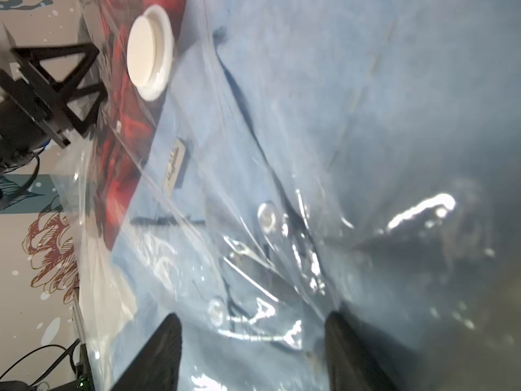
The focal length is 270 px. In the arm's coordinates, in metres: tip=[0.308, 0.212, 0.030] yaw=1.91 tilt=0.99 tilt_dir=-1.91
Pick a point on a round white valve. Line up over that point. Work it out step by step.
Round white valve: pixel (150, 43)
Where the gripper would land: (294, 310)
Offset right in the picture ~ -0.099 m
Offset up in the picture ~ 0.136 m
Picture right, in the arm's axes = (cos(yaw), sin(yaw)) = (cos(1.91), sin(1.91)) = (-0.333, 0.943)
Picture up, in the arm's axes = (-sin(yaw), cos(yaw)) = (-0.943, -0.333)
Move = offset right * picture right + offset up * picture up = -0.099 * (-0.333, 0.943) + 0.136 * (-0.943, -0.333) = (-0.095, -0.139) m
Target = tip + move = (0.308, 0.212) + (-0.095, -0.139) = (0.213, 0.073) m
Distance to move = sqrt((-0.095)**2 + (-0.139)**2) = 0.168 m
Lined up before moving (within 0.02 m)? 0.168 >= 0.02, so no
